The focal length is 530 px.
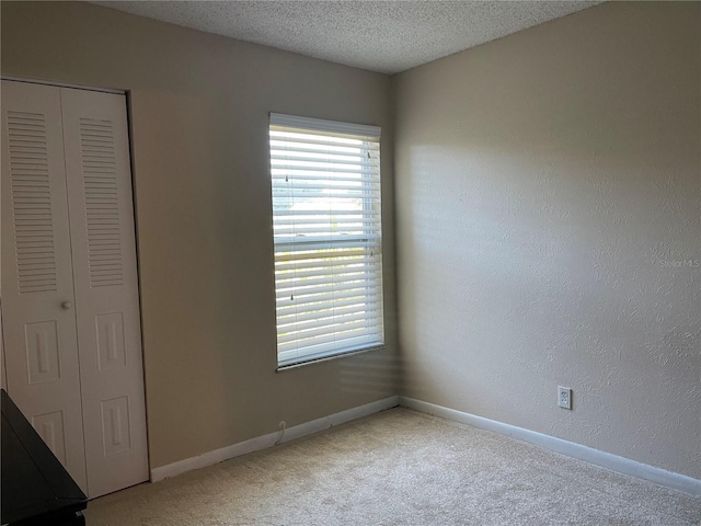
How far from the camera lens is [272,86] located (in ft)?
10.6

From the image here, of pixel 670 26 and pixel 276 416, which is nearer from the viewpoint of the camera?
pixel 670 26

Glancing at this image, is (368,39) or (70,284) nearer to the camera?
(70,284)

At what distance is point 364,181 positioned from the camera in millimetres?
3748

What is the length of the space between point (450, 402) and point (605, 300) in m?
1.30

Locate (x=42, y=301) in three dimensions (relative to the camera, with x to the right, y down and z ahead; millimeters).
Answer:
(-1454, 183, 2482)

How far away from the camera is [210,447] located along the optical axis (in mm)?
3027

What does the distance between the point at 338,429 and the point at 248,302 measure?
1.08 metres

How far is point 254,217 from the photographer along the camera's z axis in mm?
3172

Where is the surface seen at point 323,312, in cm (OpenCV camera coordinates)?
(-18, 34, 355)

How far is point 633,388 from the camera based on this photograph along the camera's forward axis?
8.91 feet

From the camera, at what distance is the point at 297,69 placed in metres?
3.34

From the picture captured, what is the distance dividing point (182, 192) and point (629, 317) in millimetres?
2454

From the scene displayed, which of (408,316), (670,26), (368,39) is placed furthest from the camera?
(408,316)

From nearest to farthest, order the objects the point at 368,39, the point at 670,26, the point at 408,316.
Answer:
the point at 670,26 < the point at 368,39 < the point at 408,316

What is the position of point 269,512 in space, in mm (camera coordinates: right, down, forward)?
(-377, 1168, 2467)

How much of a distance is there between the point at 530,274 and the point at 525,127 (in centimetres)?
86

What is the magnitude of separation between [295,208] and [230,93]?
2.58 ft

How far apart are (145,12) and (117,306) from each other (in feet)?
4.92

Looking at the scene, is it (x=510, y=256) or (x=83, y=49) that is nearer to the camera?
(x=83, y=49)

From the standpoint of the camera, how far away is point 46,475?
4.10 ft

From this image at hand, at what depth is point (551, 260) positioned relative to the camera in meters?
3.02

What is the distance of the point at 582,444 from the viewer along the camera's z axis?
293cm
